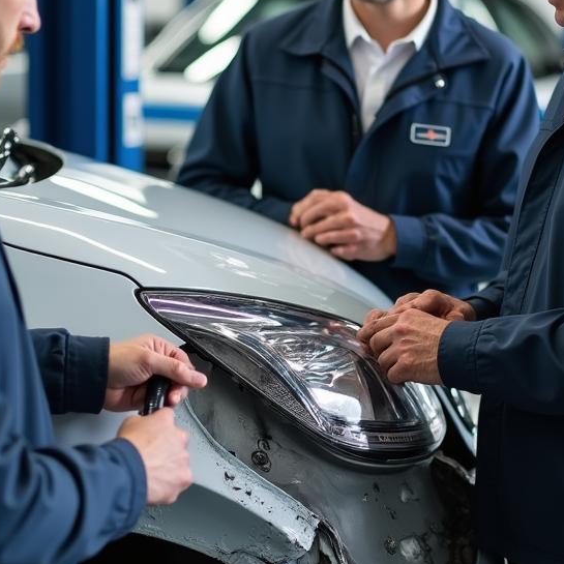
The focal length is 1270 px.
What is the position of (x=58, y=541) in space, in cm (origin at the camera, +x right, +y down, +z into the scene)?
(-22, 25, 123)

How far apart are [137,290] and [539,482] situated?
26.8 inches

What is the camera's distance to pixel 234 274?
1.98 metres

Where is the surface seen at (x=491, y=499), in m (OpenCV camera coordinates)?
(0.33, 0.34, 2.01)

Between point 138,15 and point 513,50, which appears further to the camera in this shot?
point 138,15

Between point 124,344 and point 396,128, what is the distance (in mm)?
1271

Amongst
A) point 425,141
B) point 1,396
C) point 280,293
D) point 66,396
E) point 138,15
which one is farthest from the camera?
point 138,15

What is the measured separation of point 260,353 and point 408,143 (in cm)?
105

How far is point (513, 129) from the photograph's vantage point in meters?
2.80

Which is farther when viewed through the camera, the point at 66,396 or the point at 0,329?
the point at 66,396

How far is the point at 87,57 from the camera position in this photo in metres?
3.74

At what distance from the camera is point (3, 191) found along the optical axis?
202 centimetres

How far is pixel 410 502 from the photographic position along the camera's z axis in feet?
6.63

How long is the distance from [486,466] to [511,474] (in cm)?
5

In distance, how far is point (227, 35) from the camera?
331 inches

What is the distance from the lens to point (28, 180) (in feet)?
7.38

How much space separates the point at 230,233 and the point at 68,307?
0.53 metres

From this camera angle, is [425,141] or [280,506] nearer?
[280,506]

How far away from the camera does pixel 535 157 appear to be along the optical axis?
80.3 inches

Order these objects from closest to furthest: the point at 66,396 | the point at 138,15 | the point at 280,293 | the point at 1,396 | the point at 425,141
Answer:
1. the point at 1,396
2. the point at 66,396
3. the point at 280,293
4. the point at 425,141
5. the point at 138,15

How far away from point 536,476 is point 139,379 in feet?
2.21

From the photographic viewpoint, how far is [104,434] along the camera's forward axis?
1.74 meters

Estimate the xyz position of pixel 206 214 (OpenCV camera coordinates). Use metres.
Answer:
(-0.14, -0.13, 2.37)
